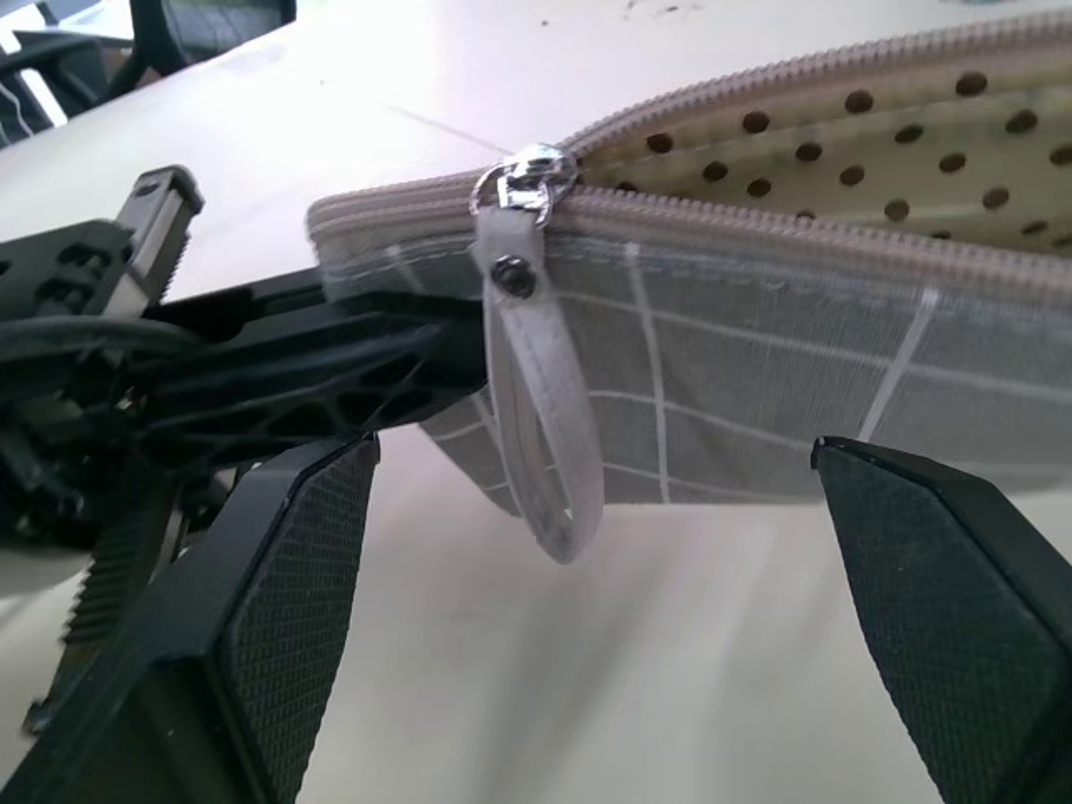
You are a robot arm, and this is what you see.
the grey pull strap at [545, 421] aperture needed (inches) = 0.6
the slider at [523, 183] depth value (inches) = 3.9
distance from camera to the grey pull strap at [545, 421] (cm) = 11.1
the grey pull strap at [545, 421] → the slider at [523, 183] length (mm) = 38
